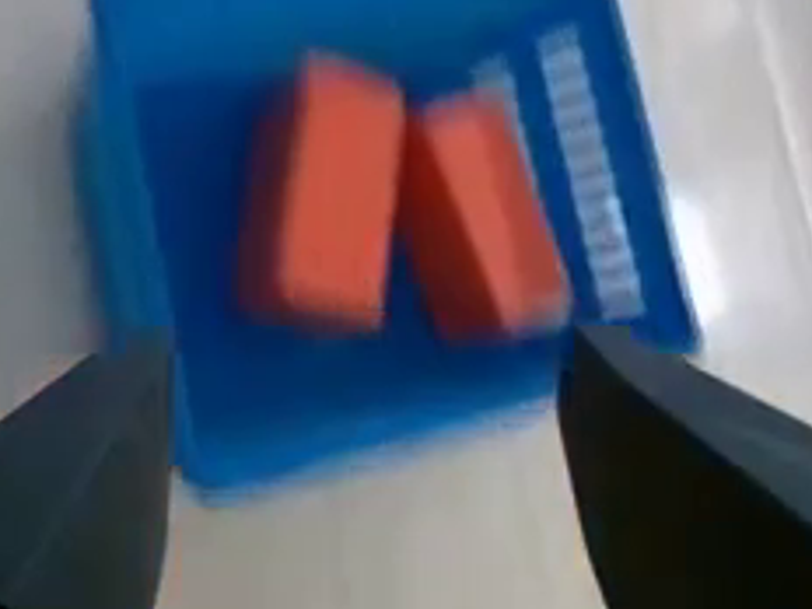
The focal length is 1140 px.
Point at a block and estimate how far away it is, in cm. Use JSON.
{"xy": [330, 141], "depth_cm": 28.6}
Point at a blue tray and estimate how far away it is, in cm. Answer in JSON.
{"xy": [498, 22], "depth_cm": 31.6}
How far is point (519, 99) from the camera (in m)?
0.328
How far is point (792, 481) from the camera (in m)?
0.072
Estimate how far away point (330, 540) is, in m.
0.293
